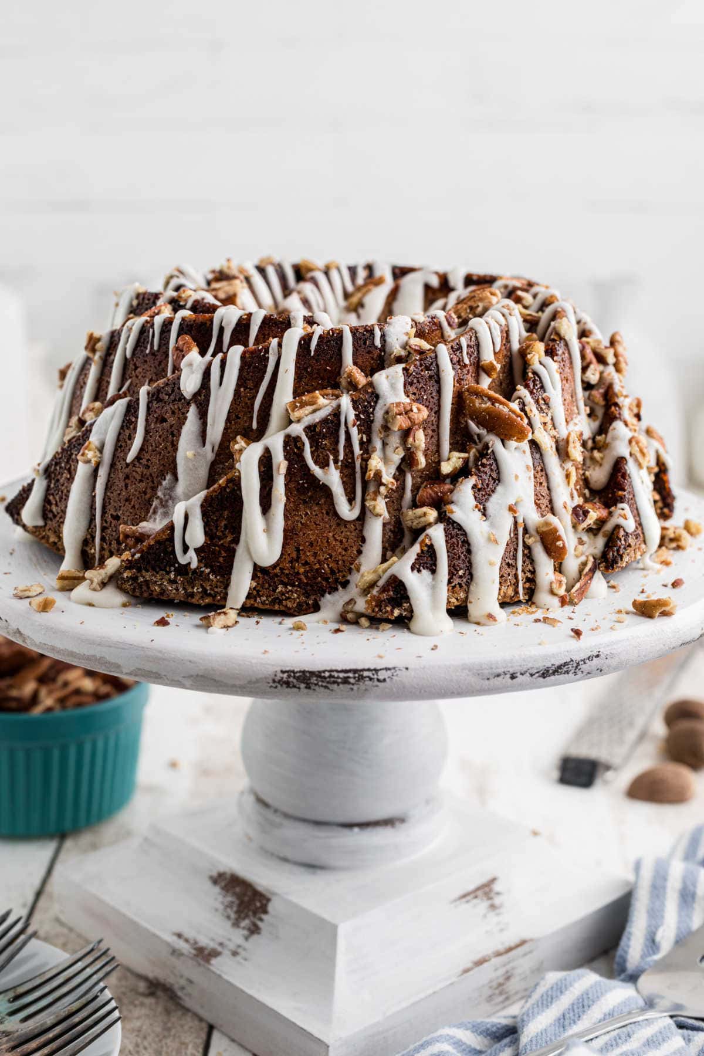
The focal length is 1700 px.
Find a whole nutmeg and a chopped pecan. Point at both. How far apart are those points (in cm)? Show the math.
Whole nutmeg: at (664, 784), depth ≈ 77.7 cm
Chopped pecan: at (495, 414), depth ≈ 55.5 cm
Gap in the image plane ≈ 18.1 cm
Depth gap = 77.7 − 55.5 = 22.2 cm
Distance = √(gap in the image plane² + depth gap²) = √(18.1² + 22.2²) = 28.6 cm
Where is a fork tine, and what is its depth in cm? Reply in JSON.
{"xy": [70, 992], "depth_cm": 55.8}
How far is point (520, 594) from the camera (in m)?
0.567
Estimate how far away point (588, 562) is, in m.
0.578
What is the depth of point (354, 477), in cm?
55.1
